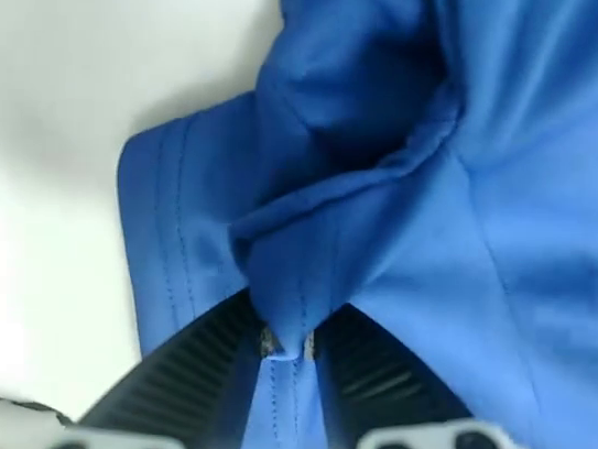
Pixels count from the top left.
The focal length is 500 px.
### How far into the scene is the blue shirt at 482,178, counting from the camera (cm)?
I'd say 11 cm.

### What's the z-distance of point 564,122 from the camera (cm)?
Around 10 cm.

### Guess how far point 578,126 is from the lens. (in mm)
It's roughly 104 mm from the lens.

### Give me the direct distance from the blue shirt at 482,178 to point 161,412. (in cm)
Around 8 cm, point to point.

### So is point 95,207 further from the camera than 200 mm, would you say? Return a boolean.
false

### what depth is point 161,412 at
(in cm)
That's 9 cm.

